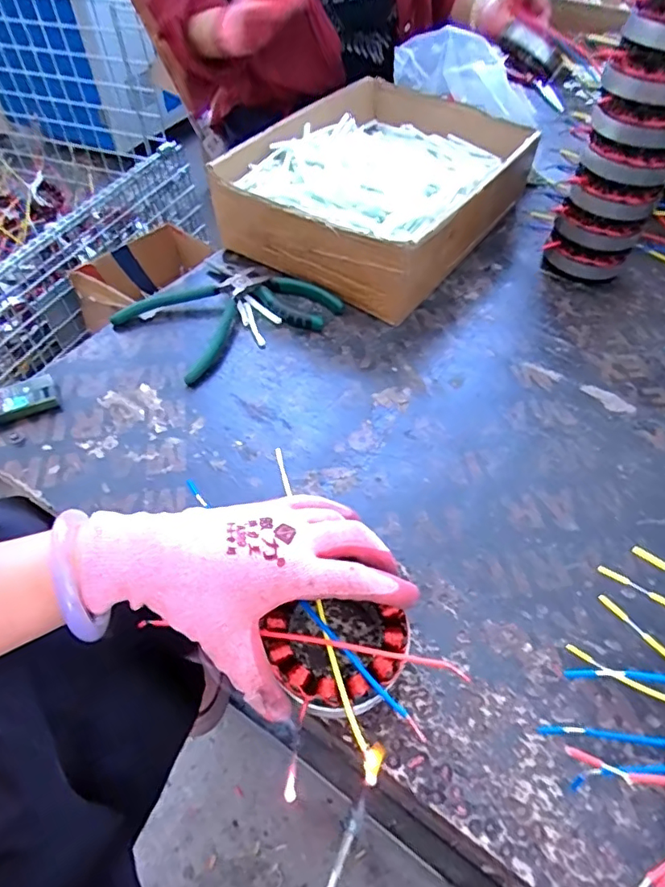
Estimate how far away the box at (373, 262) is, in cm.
62.6
